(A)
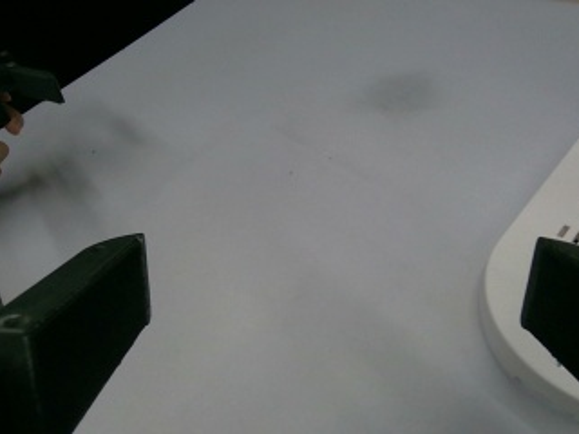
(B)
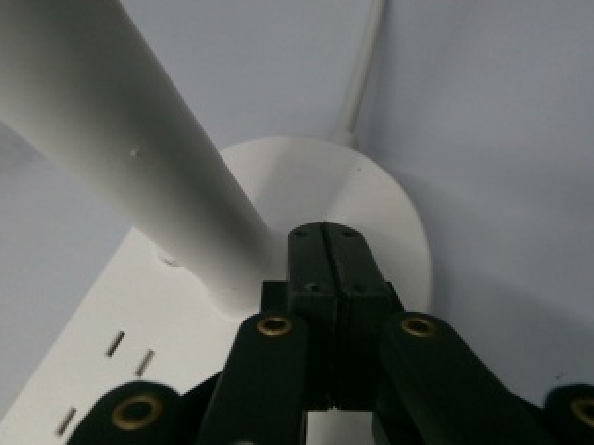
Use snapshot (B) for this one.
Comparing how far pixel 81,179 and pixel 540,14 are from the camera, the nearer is pixel 81,179.
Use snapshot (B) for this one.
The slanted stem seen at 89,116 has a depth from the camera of 5.3 cm.
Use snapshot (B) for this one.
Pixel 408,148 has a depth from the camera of 16.3 cm.
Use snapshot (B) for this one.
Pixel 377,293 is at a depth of 7.2 cm.
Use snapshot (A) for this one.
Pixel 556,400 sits 15.5 cm from the camera.
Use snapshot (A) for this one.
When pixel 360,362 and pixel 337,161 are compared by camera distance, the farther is pixel 337,161.
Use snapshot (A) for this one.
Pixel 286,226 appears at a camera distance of 27.3 cm.
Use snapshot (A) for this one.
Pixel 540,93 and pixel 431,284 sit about 16.9 cm from each other.
